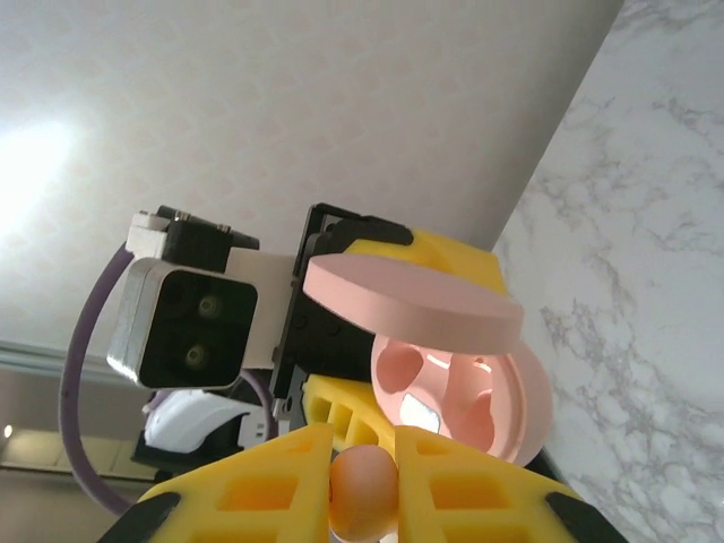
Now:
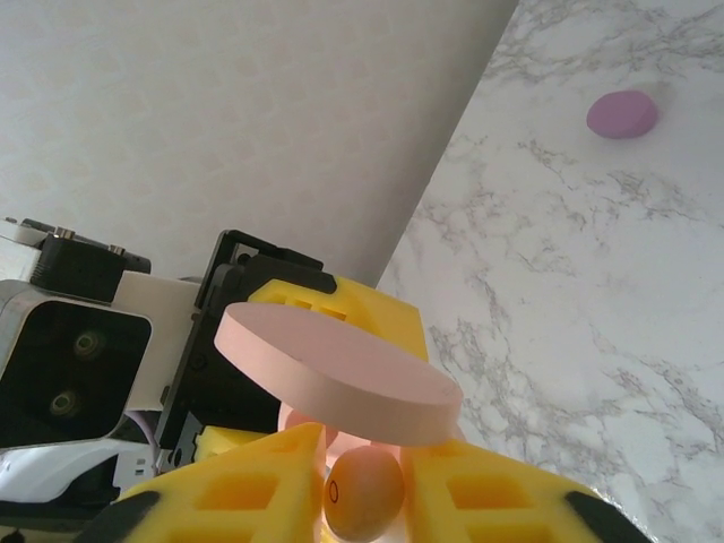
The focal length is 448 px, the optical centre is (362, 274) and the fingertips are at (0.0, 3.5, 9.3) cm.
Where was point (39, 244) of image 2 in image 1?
[165, 229]
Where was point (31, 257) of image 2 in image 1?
[160, 239]
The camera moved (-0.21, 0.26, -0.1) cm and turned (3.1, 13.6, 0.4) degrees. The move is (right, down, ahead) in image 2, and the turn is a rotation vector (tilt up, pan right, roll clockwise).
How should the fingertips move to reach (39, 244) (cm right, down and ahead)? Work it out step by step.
Match in image 1: (165, 229)
Lens distortion: small, but the parallax is too slight for a reliable depth
Estimated depth ≈ 13.8 cm
Right of the camera ≈ -10.1 cm
Down from the camera ≈ -0.9 cm
Offset = (right, down, depth) - fingertips = (-10.1, -0.9, 13.8) - (0.0, 3.5, 9.3) = (-10.1, -4.4, 4.5) cm
Would the fingertips close on that exact spot? no
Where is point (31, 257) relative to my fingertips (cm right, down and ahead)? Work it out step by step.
Match in image 1: (160, 239)
Lens distortion: small, but the parallax is too slight for a reliable depth
Estimated depth ≈ 13.3 cm
Right of the camera ≈ -10.0 cm
Down from the camera ≈ -0.5 cm
Offset = (right, down, depth) - fingertips = (-10.0, -0.5, 13.3) - (0.0, 3.5, 9.3) = (-10.0, -4.0, 4.0) cm
Would the fingertips close on that exact spot? no
